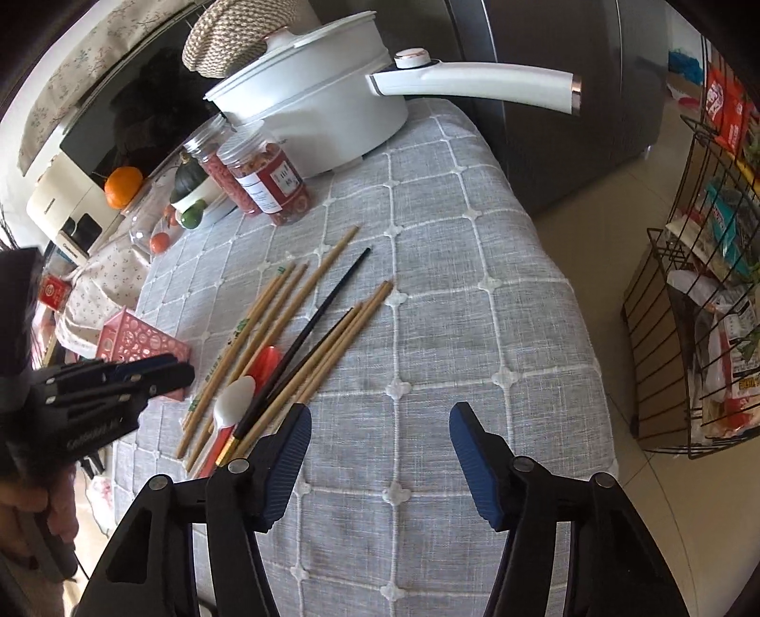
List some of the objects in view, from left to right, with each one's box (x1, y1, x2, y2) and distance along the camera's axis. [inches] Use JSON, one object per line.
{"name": "red tomato", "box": [150, 232, 171, 254], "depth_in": 16.1}
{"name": "dark green squash", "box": [170, 151, 208, 204], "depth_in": 12.5}
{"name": "wooden chopstick", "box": [175, 263, 295, 458], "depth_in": 9.6}
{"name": "glass jar", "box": [184, 114, 261, 215], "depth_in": 9.1}
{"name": "wooden chopstick", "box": [185, 264, 308, 470], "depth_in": 8.9}
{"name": "glass jar", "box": [218, 121, 311, 225], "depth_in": 8.8}
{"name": "black chopstick", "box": [233, 247, 371, 441], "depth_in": 8.5}
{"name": "wooden chopstick", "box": [235, 304, 362, 456], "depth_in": 8.9}
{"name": "wooden chopstick", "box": [243, 226, 359, 374], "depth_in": 10.0}
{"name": "wooden chopstick", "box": [296, 281, 393, 403], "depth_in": 8.6}

